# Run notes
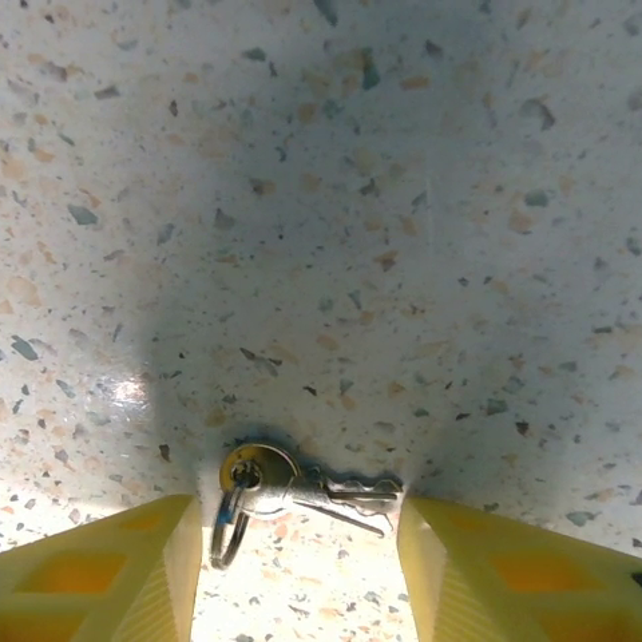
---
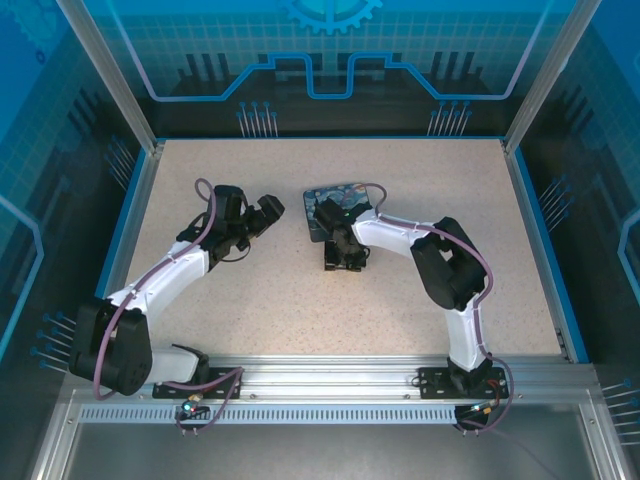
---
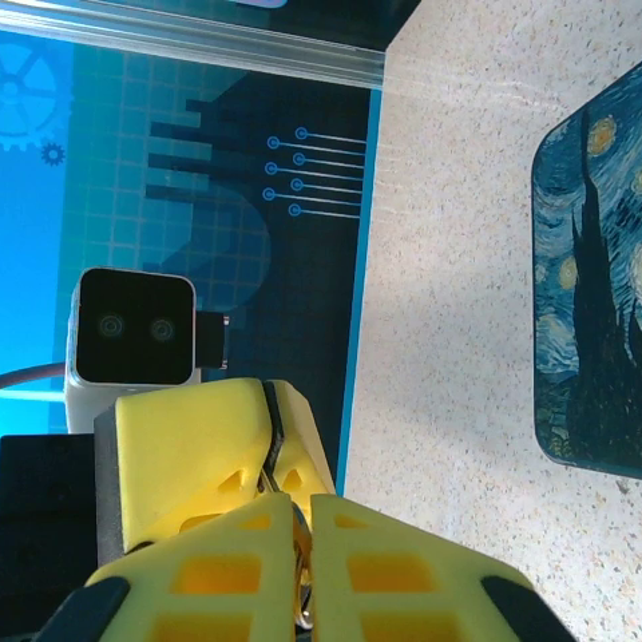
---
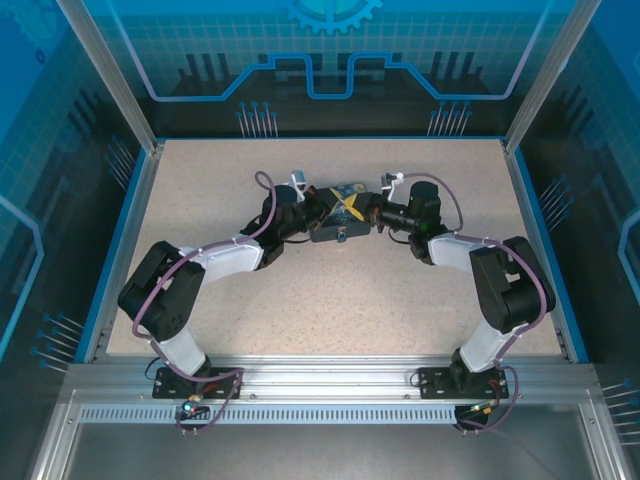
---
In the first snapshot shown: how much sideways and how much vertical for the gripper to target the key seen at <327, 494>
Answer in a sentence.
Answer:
0.2 inches to the right and 0.2 inches up should do it.
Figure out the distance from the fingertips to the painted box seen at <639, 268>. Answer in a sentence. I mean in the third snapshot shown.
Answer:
The gap is 5.2 inches.
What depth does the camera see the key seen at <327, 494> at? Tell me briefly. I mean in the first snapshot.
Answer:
Close to 3.6 inches.
